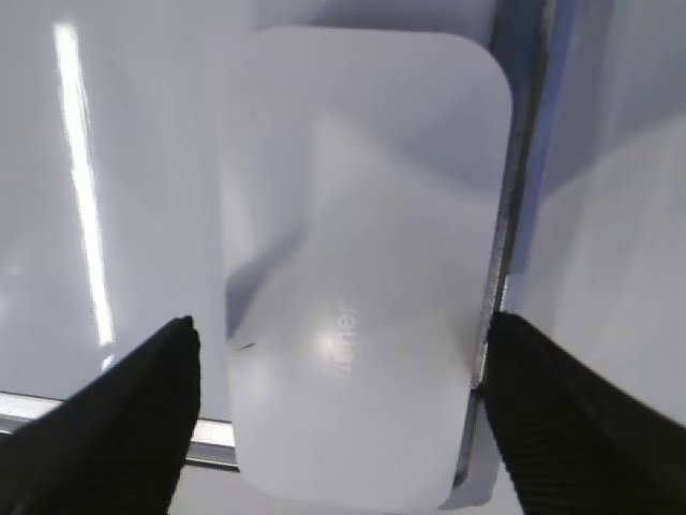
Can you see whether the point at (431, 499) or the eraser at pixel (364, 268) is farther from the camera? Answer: the point at (431, 499)
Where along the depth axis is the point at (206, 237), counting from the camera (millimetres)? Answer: 161mm
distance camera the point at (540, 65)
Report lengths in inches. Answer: 4.9in
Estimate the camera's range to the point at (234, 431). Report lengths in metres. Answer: 0.144m
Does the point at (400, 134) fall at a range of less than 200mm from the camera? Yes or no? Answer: yes
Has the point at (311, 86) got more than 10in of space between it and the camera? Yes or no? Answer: no
